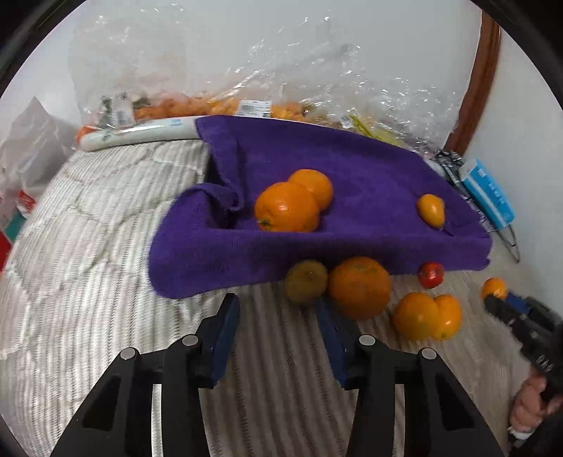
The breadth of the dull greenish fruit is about 26 mm.
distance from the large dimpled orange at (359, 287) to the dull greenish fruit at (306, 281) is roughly 31 mm
